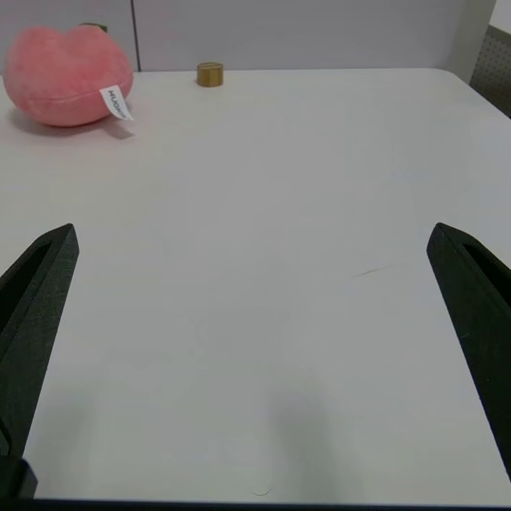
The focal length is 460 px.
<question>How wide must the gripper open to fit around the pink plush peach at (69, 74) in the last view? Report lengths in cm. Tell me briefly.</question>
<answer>Something like 8.5 cm.</answer>
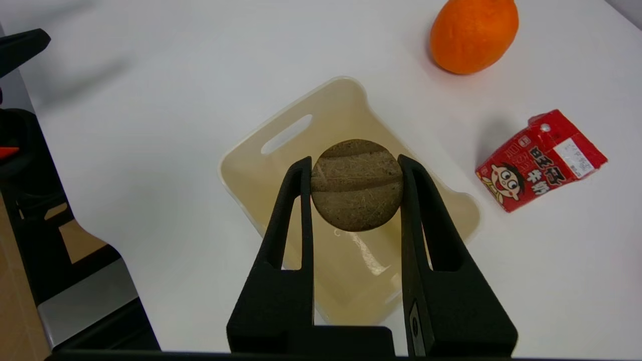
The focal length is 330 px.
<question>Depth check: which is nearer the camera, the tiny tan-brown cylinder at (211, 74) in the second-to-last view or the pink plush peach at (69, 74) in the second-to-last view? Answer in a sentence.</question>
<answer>The pink plush peach sits closer.</answer>
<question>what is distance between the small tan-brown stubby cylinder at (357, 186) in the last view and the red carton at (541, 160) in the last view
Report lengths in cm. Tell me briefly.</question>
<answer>18.6 cm or so.</answer>
